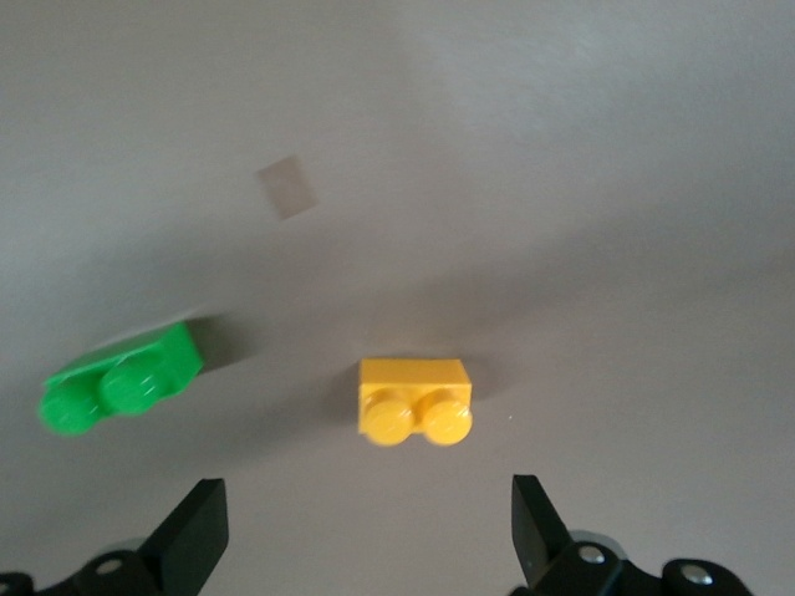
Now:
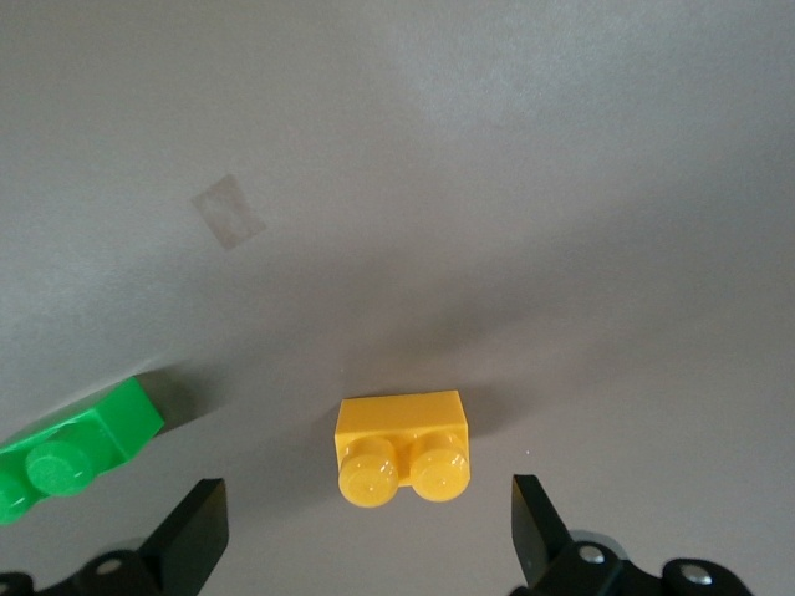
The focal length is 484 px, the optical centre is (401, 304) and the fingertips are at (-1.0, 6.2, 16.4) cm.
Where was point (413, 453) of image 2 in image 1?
[425, 404]
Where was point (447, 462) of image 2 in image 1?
[453, 413]
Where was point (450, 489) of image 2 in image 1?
[455, 435]
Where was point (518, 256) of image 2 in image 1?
[524, 252]
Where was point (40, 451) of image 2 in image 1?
[115, 373]
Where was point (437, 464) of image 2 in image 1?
[445, 414]
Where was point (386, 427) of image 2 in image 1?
[402, 382]
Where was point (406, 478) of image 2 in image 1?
[418, 425]
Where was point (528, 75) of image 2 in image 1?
[549, 104]
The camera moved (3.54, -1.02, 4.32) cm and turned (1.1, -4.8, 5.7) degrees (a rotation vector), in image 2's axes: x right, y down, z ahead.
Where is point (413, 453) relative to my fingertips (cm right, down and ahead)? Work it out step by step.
Match in image 1: (425, 404)
Lens distortion: small
Corrected for the turn = (425, 404) rotated by (-1.1, 4.8, -5.7) degrees = (476, 410)
Disparity in x = 476 − 413 = 63 px
Pixels from centre = 476 − 401 = 75 px
Depth = (focal length × move right − pixels from centre × move ahead) ÷ disparity = (484 × 3.54 − 75 × 4.32) ÷ 63 = (1713.36 − 324) ÷ 63 = 1389.36 ÷ 63 = 22.1 cm
Right of the camera = (x − centre x) × depth ÷ focal length = (413 − 401) × 22.1 ÷ 484 = 0.5 cm
Down from the camera = (y − centre y) × depth ÷ focal length = (453 − 304) × 22.1 ÷ 484 = 6.8 cm
From the fingertips = (right, down, depth) − fingertips = (0.5, 6.8, 22.1) − (-1.0, 6.2, 16.4) = (1.5, 0.6, 5.7) cm
Between the fingers? no
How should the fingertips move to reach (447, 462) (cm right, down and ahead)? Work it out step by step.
Match in image 1: (453, 413)
Lens distortion: small
Corrected for the turn = (453, 413) rotated by (-1.1, 4.8, -5.7) degrees = (506, 416)
Disparity in x = 506 − 447 = 59 px
Pixels from centre = 506 − 401 = 105 px
Depth = (focal length × move right − pixels from centre × move ahead) ÷ disparity = (484 × 3.54 − 105 × 4.32) ÷ 59 = (1713.36 − 453.6) ÷ 59 = 1259.76 ÷ 59 = 21.4 cm
Right of the camera = (x − centre x) × depth ÷ focal length = (447 − 401) × 21.4 ÷ 484 = 2.0 cm
Down from the camera = (y − centre y) × depth ÷ focal length = (462 − 304) × 21.4 ÷ 484 = 7.0 cm
From the fingertips = (right, down, depth) − fingertips = (2.0, 7.0, 21.4) − (-1.0, 6.2, 16.4) = (3.0, 0.8, 5.0) cm
Between the fingers? no
